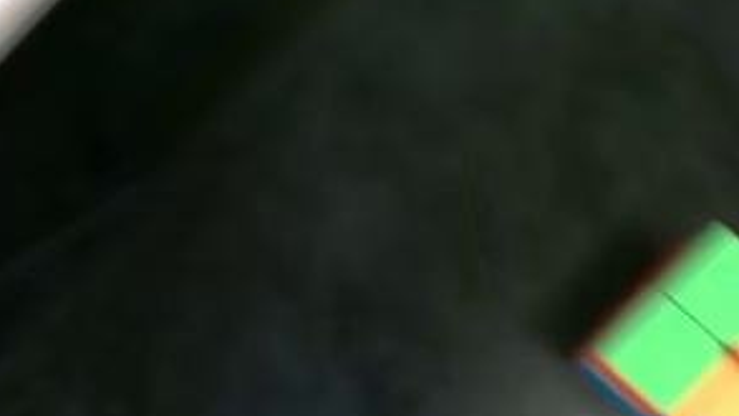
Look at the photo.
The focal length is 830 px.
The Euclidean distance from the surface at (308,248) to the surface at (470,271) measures 0.056 m.
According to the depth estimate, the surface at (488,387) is 0.277 m from the camera.
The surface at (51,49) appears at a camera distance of 0.314 m.
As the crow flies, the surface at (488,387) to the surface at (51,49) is 0.206 m.
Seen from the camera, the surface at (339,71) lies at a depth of 0.302 m.
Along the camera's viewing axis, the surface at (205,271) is 0.294 m out.
